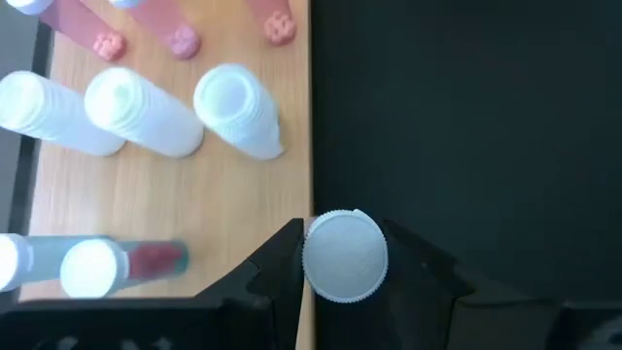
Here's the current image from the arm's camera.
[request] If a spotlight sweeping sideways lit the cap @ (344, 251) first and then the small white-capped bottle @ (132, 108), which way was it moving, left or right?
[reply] left
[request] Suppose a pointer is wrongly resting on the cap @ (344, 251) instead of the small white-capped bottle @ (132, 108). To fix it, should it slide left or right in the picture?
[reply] left
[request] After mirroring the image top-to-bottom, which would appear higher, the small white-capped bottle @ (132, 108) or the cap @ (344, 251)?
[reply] the cap
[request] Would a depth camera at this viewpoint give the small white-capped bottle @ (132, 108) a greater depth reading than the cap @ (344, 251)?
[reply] yes
